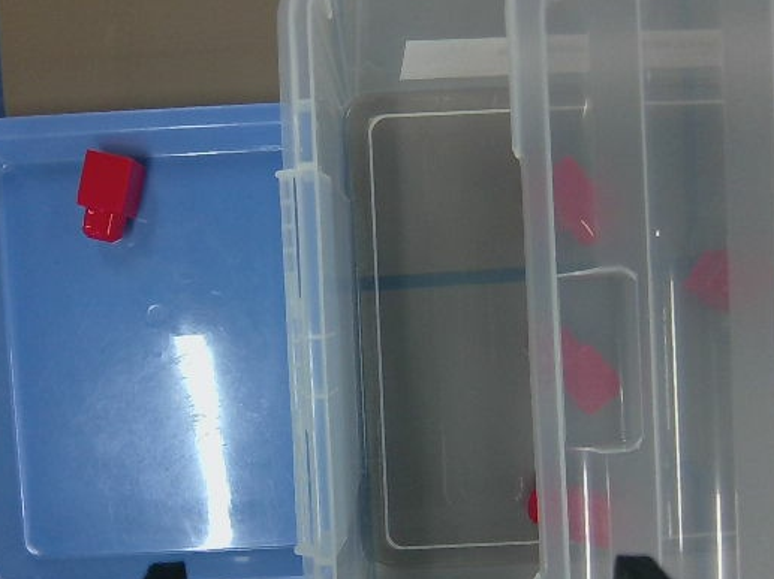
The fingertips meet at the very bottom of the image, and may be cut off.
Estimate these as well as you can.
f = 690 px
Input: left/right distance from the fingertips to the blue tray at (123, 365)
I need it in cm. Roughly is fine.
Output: Left 17 centimeters
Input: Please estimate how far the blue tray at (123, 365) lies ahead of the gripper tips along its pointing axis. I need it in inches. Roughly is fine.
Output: 13 inches
